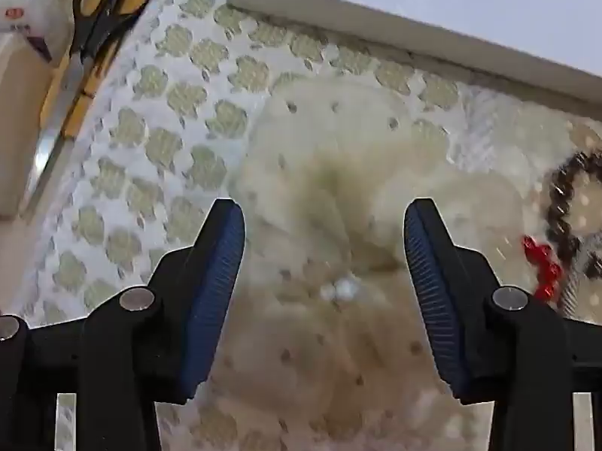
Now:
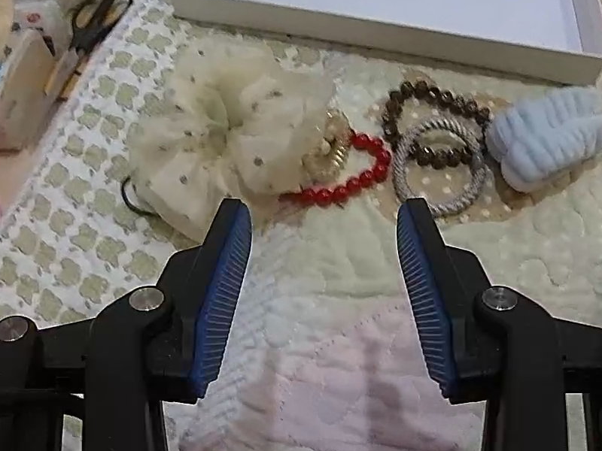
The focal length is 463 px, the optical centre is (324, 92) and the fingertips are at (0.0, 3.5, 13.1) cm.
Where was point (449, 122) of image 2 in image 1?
out of view
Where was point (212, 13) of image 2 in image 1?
[291, 8]
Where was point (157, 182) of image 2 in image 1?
[242, 357]
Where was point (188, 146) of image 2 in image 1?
[287, 292]
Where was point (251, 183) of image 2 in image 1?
[393, 353]
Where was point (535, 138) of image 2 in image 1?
out of view
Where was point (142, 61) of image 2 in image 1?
[184, 87]
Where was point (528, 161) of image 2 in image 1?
out of view
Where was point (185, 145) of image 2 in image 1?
[282, 290]
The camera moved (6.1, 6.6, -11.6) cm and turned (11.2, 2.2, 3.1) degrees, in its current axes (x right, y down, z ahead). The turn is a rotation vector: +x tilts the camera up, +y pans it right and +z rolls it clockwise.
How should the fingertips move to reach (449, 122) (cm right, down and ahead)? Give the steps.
In image 1: out of view, so can't triangulate
Depth ≈ 27.3 cm
Right of the camera ≈ 7.6 cm
Down from the camera ≈ 1.8 cm
From the fingertips = (right, down, depth) - fingertips = (7.6, 1.8, 27.3) - (0.0, 3.5, 13.1) = (7.6, -1.7, 14.2) cm
Between the fingers? no
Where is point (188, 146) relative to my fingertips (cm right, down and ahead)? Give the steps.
In image 1: (287, 292)
Lens distortion: large, but it mostly cancels out here
Without the rotation = (287, 292) rotated by (-11.2, -2.2, -3.1) degrees = (279, 414)
Shift in y = 414 - 146 = 268 px
Pixels from centre = 414 - 92 = 322 px
Depth = (focal length * move down - pixels from centre * move ahead) / shift = (463 * 6.6 - 322 * (-11.6)) / 268 = (3055.8 - (-3735.2)) / 268 = 6791 / 268 = 25.3 cm
Right of the camera ≈ -7.7 cm
Down from the camera ≈ 3.0 cm
From the fingertips = (right, down, depth) - fingertips = (-7.7, 3.0, 25.3) - (0.0, 3.5, 13.1) = (-7.7, -0.5, 12.2) cm
Between the fingers? no
